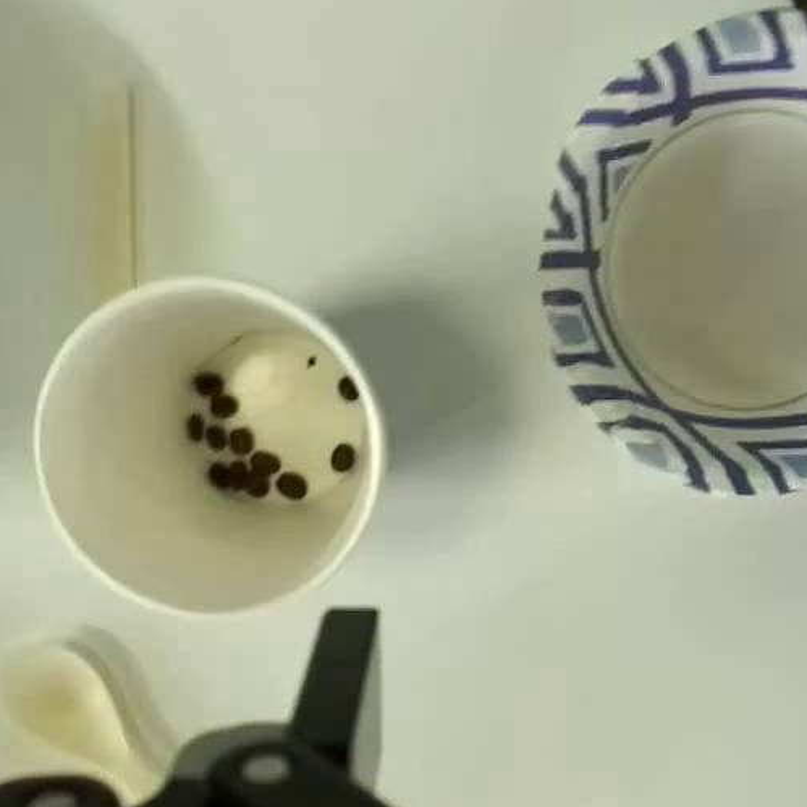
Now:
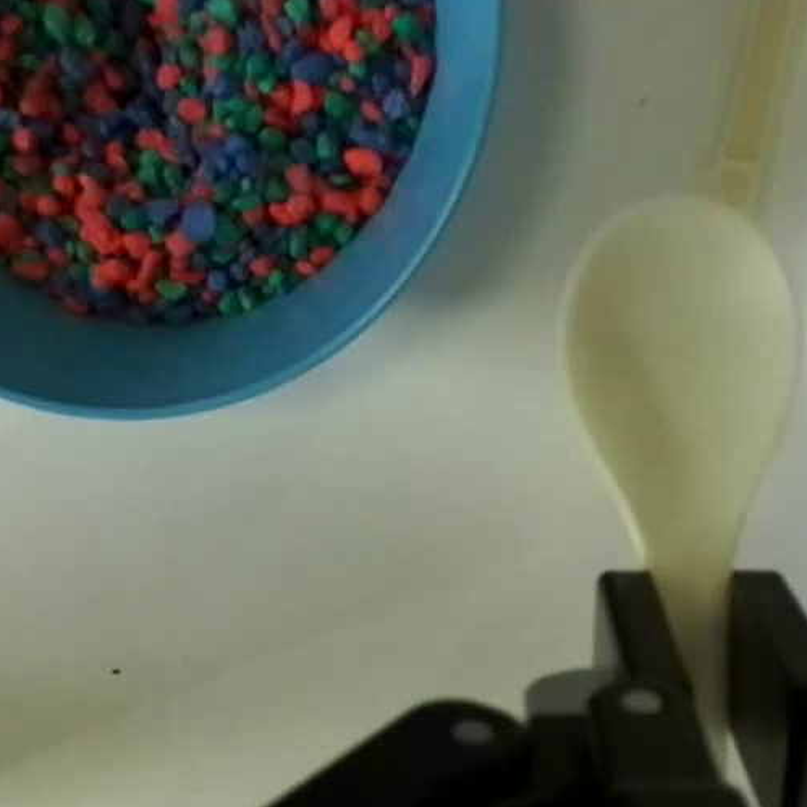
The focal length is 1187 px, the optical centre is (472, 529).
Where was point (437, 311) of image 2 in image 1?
out of view
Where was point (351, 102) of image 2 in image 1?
out of view
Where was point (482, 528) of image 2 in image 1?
out of view
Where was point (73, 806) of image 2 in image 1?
out of view
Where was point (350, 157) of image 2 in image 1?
out of view
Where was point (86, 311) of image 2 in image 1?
out of view
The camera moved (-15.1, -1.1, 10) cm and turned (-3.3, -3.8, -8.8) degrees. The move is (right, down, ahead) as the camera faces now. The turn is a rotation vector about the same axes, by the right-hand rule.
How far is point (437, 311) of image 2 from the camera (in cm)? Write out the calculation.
Same point in image 1: out of view, so can't triangulate
Estimated depth ~ 32.4 cm
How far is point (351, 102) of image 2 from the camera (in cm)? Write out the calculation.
Same point in image 1: out of view, so can't triangulate
Estimated depth ~ 28.6 cm
